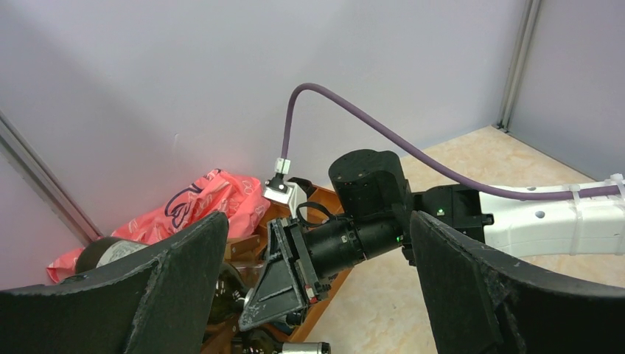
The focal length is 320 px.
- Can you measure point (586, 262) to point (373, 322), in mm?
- 425 mm
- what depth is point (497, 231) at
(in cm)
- 28.9 cm
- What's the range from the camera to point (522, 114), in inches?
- 38.2 in
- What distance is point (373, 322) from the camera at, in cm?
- 56.6 cm
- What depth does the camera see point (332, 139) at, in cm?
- 83.7 cm
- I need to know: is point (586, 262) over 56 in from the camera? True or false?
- false
